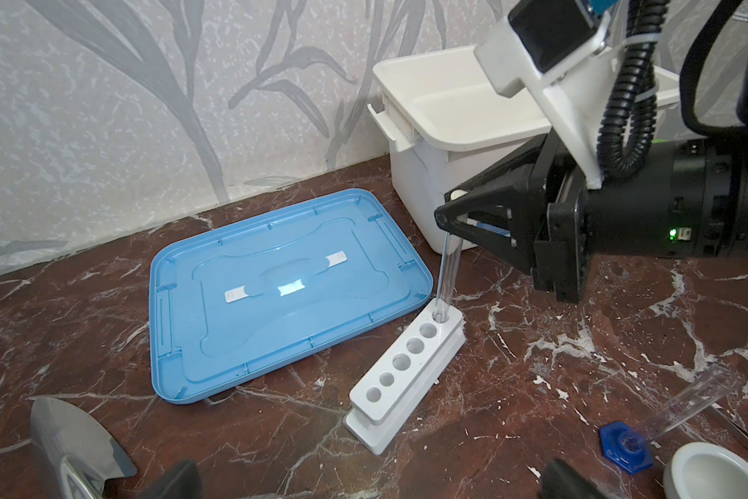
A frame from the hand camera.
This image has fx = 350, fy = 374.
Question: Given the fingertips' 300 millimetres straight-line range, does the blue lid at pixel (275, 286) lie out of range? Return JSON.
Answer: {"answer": true}

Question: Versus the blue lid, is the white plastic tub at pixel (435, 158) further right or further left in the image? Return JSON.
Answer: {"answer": "right"}

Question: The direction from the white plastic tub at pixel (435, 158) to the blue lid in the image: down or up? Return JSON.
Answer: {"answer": "down"}

